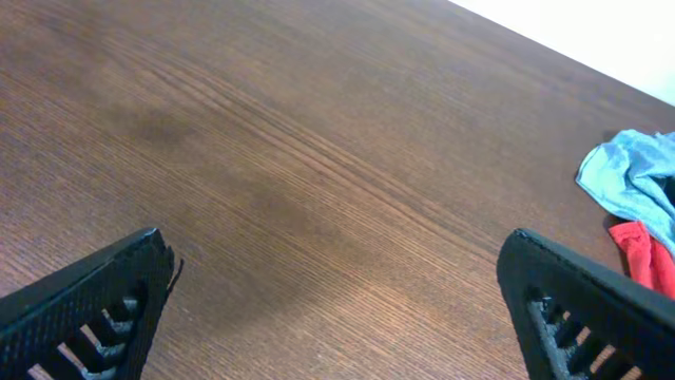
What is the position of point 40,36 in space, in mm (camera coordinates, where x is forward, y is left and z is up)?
(313, 271, 140)

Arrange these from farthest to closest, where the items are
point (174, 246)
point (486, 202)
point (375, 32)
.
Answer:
1. point (375, 32)
2. point (486, 202)
3. point (174, 246)

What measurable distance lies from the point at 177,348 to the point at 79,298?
0.494 ft

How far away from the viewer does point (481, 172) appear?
33.5 cm

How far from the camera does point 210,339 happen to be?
20.1 centimetres

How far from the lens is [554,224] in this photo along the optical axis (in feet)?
1.033

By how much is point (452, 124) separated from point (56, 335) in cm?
36.8

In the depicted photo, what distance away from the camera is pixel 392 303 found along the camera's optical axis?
0.781ft

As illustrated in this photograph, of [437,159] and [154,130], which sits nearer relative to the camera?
[154,130]

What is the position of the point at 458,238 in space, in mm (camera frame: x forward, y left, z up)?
(283, -102, -41)

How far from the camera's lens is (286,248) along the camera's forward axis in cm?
24.5

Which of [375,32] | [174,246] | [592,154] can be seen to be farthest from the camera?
[375,32]

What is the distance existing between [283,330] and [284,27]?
1.120 ft

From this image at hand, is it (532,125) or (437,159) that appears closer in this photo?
(437,159)

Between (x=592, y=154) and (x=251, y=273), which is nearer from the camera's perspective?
(x=251, y=273)

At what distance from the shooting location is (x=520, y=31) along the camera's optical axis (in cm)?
52.6

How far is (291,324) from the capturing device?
0.707 feet

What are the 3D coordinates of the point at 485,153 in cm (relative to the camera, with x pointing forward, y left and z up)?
(35.2, -15.6, 3.6)

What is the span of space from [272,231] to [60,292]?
0.186 meters

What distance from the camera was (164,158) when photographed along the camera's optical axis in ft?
0.871

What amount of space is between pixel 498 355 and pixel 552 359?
180 mm

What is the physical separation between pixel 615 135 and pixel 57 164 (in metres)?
0.583

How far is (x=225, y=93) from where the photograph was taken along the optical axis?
321 mm
